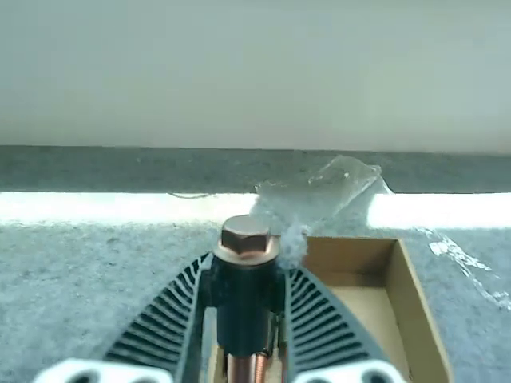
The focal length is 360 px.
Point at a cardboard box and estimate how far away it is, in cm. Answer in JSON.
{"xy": [368, 271], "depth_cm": 34.3}
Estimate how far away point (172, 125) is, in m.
0.487
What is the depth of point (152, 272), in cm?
33.7
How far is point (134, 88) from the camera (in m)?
0.453
